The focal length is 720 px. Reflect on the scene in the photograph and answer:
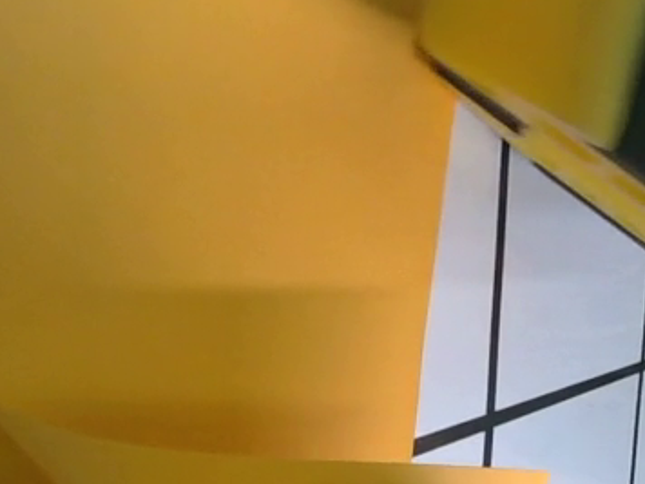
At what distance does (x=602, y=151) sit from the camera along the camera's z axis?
83 millimetres

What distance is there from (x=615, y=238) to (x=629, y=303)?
0.027 meters

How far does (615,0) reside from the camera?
81 millimetres

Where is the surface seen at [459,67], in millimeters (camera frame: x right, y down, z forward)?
(20, -25, 106)

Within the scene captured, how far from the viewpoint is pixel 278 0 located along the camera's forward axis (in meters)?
0.116

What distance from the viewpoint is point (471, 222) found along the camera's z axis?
157mm

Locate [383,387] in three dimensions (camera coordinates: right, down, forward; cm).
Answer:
(1.2, 2.8, 13.8)

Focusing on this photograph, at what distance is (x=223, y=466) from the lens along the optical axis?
89 mm

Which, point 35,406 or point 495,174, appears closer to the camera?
point 35,406

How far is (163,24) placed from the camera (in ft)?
0.337

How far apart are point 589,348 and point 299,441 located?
0.385 feet

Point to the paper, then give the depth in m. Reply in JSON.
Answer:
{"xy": [167, 207], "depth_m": 0.104}

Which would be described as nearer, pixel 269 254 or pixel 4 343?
pixel 4 343

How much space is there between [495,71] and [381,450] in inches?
3.05

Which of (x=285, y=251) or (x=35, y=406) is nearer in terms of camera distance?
(x=35, y=406)

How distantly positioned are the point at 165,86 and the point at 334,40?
0.034 meters

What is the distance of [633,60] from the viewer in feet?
0.263

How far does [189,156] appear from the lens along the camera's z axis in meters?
0.106
